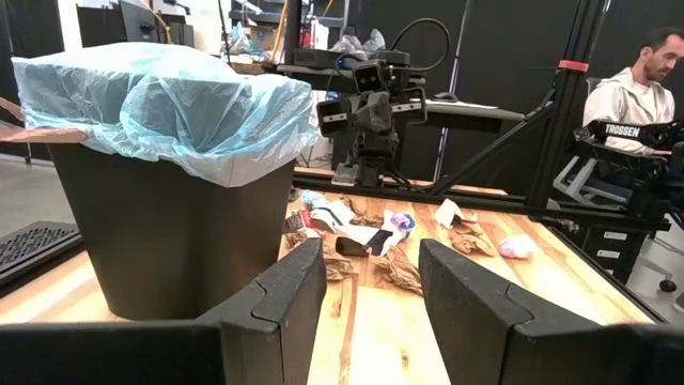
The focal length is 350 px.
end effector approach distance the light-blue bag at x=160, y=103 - 14.1 centimetres
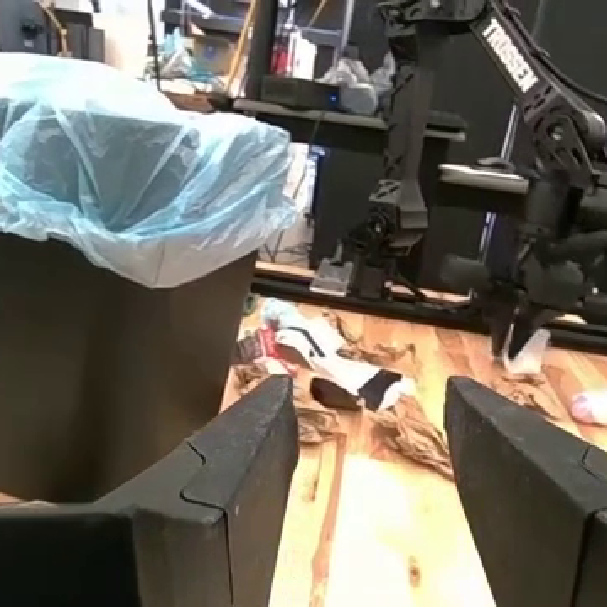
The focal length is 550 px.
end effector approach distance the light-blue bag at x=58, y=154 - 14.3 centimetres
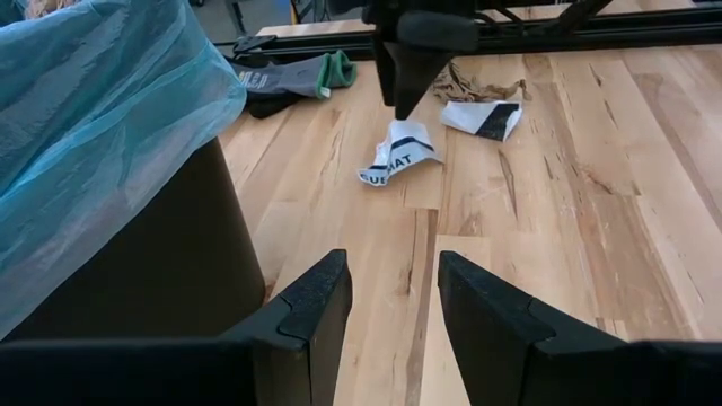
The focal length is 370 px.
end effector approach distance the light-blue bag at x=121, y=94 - 5.4 centimetres
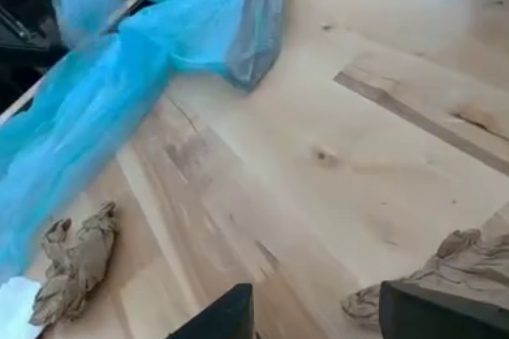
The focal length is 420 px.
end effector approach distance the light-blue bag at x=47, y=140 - 35.1 centimetres
